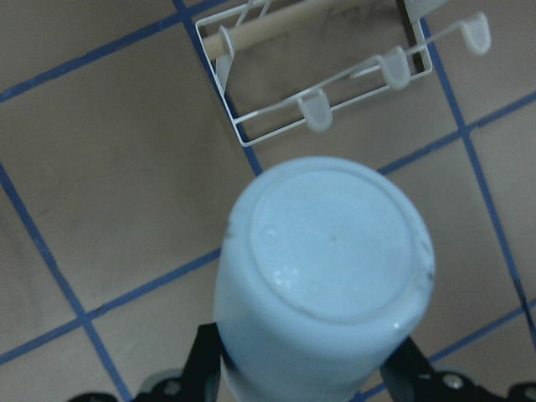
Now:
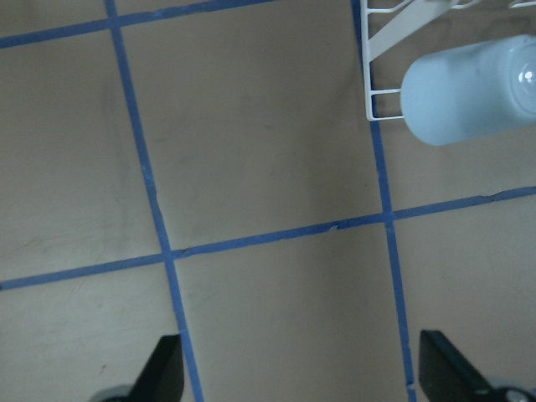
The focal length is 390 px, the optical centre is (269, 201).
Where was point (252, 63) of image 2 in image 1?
[114, 118]
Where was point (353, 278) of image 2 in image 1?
hidden
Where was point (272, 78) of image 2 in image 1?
[137, 127]
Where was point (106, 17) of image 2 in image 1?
out of view
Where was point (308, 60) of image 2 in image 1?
[167, 102]
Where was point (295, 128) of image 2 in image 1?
[172, 168]
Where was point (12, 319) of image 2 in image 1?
out of view
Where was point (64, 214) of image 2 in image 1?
out of view
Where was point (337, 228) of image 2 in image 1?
hidden
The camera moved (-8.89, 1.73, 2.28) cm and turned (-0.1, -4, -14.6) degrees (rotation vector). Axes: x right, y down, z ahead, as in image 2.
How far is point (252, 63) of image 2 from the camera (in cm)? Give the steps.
Match in image 1: (114, 118)
Lens distortion: small
Without the rotation = (114, 118) rotated by (0.1, 4, 14.6) degrees = (170, 87)
Parallax in x = 170 − 252 = -82 px
Pixels from centre = 170 − 269 = -99 px
Depth = (focal length × move right − pixels from centre × move ahead) / parallax = (390 × (-8.89) − (-99) × 2.28) / (-82) = (-3467.1 − (-225.72)) / (-82) = -3241.38 / (-82) = 39.5 cm
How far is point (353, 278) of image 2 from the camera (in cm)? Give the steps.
Match in image 1: hidden, so can't triangulate
Depth ≈ 42.5 cm
